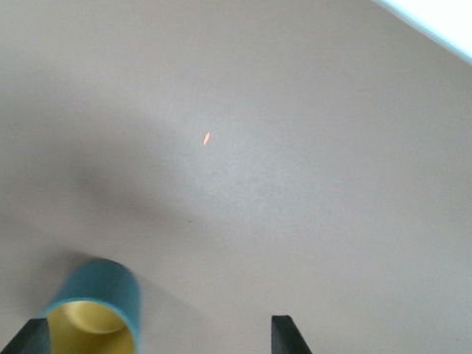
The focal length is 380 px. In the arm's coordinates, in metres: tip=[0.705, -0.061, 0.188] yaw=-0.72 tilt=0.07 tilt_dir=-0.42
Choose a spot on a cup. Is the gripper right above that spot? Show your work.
Cup: at (96, 336)
Where the gripper would land: (159, 231)
Offset right in the picture ≈ -0.062 m
Offset up in the picture ≈ -0.099 m
Picture right, in the arm's axes = (cos(yaw), sin(yaw)) = (cos(-0.72), sin(-0.72)) = (0.752, -0.659)
Picture up, in the arm's axes = (-sin(yaw), cos(yaw)) = (0.659, 0.752)
Move = offset right × picture right + offset up × picture up = -0.062 × (0.752, -0.659) + (-0.099) × (0.659, 0.752) = (-0.112, -0.034) m
Goal = tip + move = (0.705, -0.061) + (-0.112, -0.034) = (0.593, -0.095) m
Length of the move = √((-0.112)² + (-0.034)²) = 0.117 m
Lined up (within 0.02 m)? 0.117 ≥ 0.02, so no
